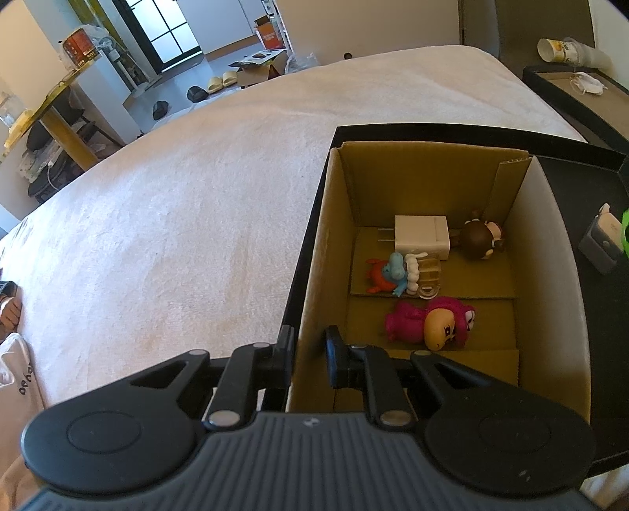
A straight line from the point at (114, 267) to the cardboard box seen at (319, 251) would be 35 centimetres long.
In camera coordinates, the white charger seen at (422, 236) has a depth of 22 centimetres.
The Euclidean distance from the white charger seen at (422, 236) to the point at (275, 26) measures 201 centimetres.
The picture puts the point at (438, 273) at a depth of 21 centimetres.
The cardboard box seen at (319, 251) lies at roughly 16 centimetres from the camera.
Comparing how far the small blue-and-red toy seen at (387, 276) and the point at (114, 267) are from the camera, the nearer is the small blue-and-red toy seen at (387, 276).
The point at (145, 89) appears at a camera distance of 227 centimetres.
